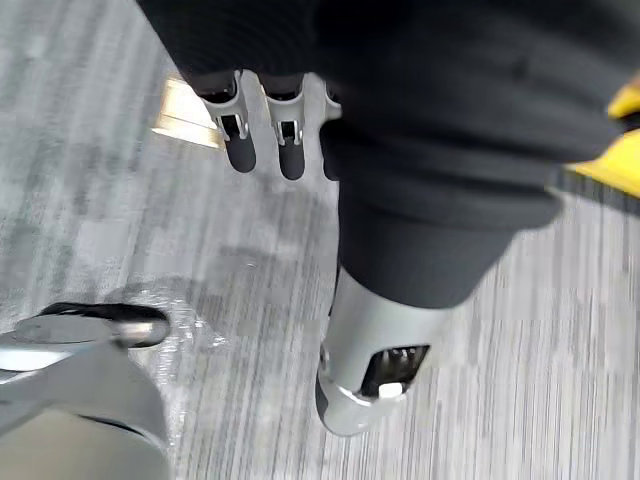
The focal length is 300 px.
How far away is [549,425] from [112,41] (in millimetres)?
1391

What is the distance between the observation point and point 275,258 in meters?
0.65

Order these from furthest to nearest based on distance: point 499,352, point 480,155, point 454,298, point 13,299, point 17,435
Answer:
point 499,352 > point 13,299 > point 17,435 > point 454,298 > point 480,155

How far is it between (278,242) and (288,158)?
0.48 m

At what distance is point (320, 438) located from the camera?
0.66 metres

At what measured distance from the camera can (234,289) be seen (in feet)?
2.04

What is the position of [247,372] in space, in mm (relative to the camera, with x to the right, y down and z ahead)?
(-169, 257, 622)

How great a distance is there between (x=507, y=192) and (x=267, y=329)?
625 millimetres

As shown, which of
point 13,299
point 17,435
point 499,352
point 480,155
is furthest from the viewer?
point 499,352

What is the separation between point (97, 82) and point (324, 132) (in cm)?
73.6

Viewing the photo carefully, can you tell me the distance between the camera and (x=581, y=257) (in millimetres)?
881

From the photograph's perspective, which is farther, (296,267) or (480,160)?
(296,267)

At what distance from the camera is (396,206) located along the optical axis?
0.06 meters

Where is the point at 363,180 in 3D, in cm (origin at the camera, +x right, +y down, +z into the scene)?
(0.7, -1.5, 6.5)

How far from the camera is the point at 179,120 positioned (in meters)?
0.59

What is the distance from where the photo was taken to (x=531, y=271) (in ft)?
2.75

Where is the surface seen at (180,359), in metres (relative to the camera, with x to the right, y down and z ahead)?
(-0.292, 0.219, 0.591)

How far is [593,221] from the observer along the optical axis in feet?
2.94

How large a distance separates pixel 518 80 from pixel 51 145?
0.76 m

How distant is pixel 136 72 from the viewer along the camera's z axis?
590mm

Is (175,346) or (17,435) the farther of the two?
(175,346)

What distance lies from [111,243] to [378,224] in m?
0.66

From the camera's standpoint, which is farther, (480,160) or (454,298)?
(454,298)
